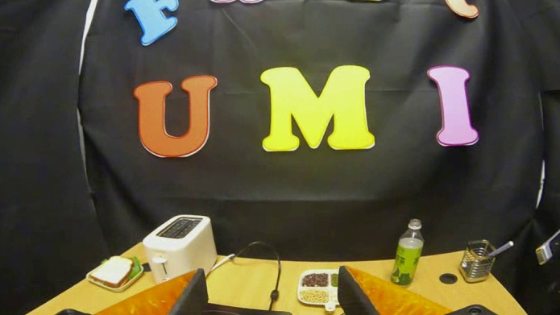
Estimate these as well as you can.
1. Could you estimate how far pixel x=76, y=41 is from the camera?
roughly 722 mm
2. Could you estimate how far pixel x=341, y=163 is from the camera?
roughly 752 mm
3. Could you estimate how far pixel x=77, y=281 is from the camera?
roughly 666 mm
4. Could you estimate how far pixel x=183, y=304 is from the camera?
roughly 99 mm
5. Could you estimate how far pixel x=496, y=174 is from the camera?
roughly 679 mm
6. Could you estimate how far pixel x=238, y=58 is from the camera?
roughly 749 mm
